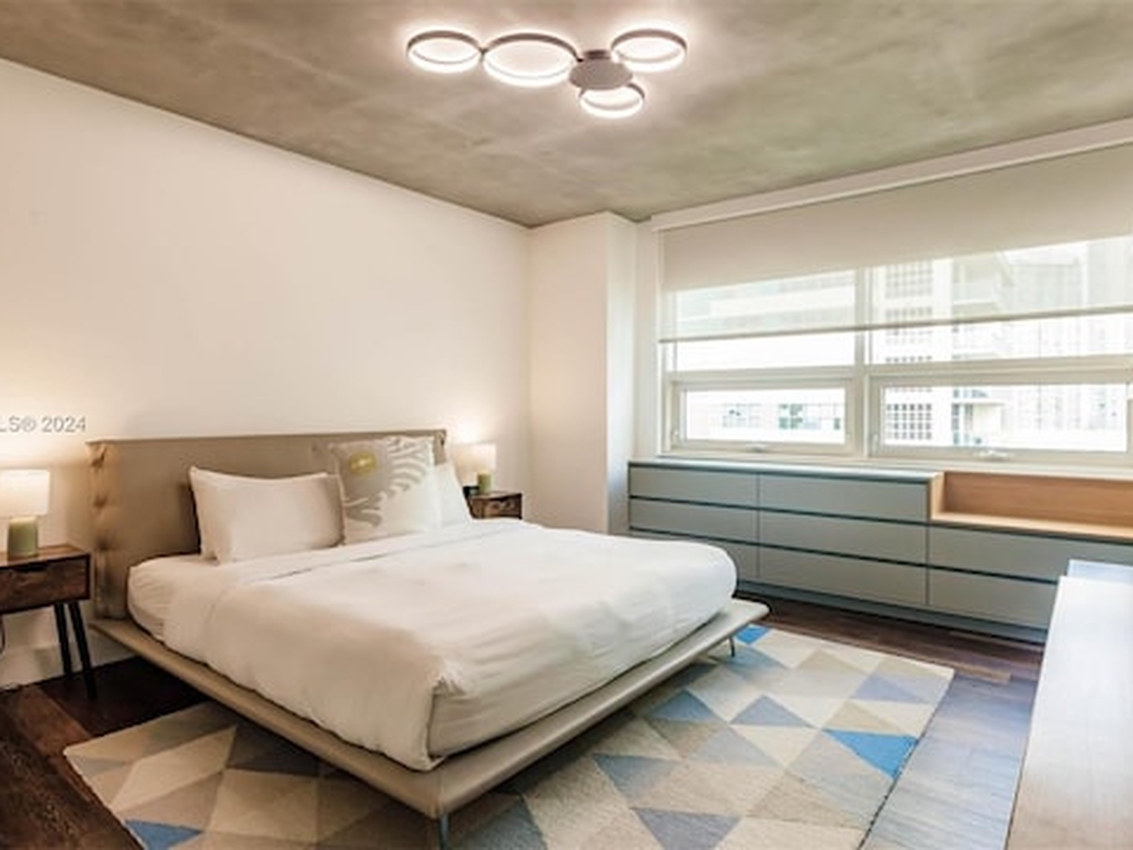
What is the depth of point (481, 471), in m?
4.629
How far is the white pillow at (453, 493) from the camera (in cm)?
393.8
